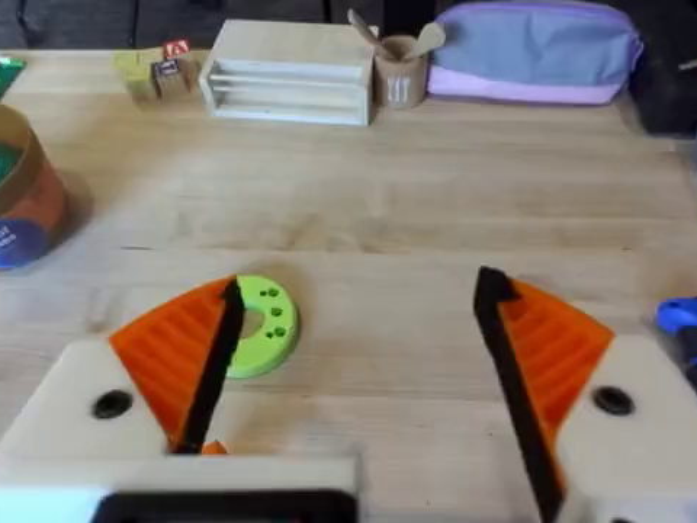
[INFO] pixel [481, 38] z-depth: 55 cm.
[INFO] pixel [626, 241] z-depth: 49 cm.
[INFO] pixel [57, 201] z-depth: 50 cm.
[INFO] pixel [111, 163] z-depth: 58 cm.
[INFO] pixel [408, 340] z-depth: 45 cm.
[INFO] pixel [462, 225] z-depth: 51 cm.
